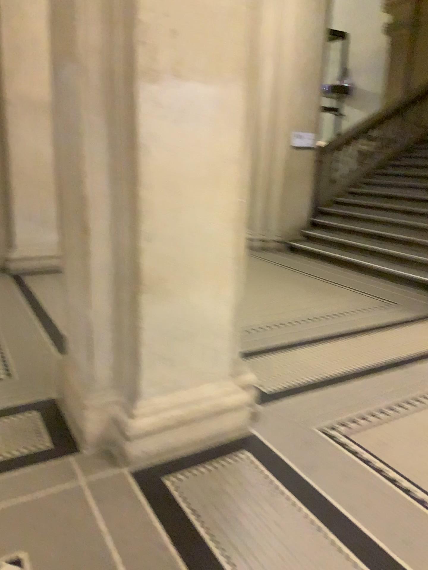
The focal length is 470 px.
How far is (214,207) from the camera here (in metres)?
2.24

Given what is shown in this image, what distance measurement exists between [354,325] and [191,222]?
2.60 meters

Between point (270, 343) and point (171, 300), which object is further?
point (270, 343)

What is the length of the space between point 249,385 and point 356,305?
2.47 m

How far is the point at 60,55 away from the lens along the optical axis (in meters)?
2.04

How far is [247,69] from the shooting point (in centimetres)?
227

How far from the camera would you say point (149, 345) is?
7.37 feet

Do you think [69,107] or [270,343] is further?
[270,343]

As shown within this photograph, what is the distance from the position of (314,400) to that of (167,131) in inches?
72.3

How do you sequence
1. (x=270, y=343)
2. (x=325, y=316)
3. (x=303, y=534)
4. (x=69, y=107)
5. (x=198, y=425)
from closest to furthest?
(x=303, y=534), (x=69, y=107), (x=198, y=425), (x=270, y=343), (x=325, y=316)

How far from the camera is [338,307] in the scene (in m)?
4.78

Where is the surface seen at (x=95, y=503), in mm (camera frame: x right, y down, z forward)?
(-498, 955, 2016)

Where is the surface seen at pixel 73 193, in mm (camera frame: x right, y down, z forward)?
(-623, -380, 2117)

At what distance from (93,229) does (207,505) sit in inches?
51.6

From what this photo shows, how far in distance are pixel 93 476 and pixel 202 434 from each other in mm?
555

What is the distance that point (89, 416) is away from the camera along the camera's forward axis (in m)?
2.38

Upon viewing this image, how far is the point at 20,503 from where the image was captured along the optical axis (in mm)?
1995

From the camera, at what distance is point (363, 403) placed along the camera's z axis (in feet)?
9.55

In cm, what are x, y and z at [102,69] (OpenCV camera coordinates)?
(-48, -90, 204)

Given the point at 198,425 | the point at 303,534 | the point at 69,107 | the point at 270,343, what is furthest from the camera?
the point at 270,343

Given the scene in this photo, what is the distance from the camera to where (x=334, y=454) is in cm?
239

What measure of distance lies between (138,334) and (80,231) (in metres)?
0.54

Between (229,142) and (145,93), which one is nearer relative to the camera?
(145,93)
